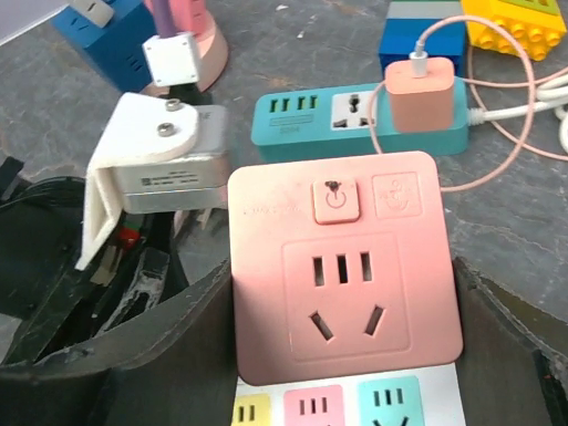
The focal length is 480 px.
| which farther pixel <60, 149> vs pixel <385, 324> | Pixel <60, 149> |
| which farther pixel <555, 43> vs pixel <163, 71> | Pixel <555, 43> |
| which farther pixel <533, 324> vs pixel <403, 174> | Pixel <403, 174> |
| distance camera to pixel <508, 394> | 0.086 m |
| estimated 3D distance, pixel <533, 324> to pixel <403, 174> | 0.056 m |
